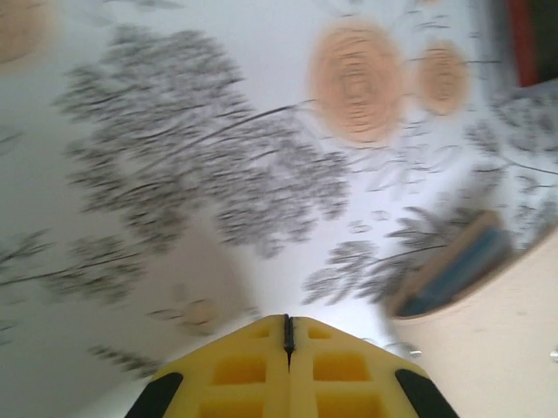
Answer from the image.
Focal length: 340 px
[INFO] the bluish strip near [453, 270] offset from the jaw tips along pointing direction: 0.04 m
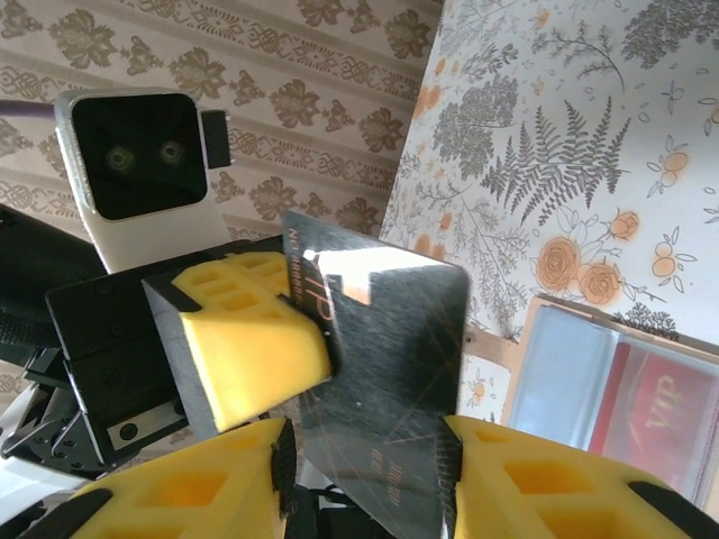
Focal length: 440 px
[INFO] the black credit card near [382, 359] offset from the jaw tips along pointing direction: 0.01 m
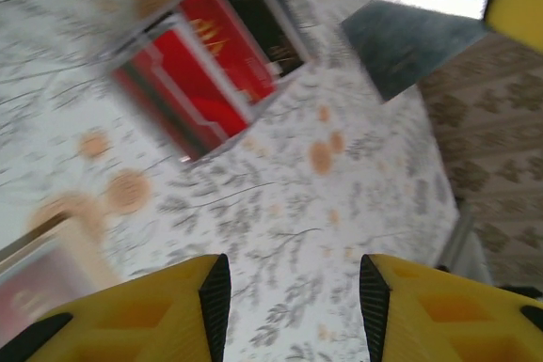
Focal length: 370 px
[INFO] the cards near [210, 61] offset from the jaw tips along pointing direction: 0.18 m
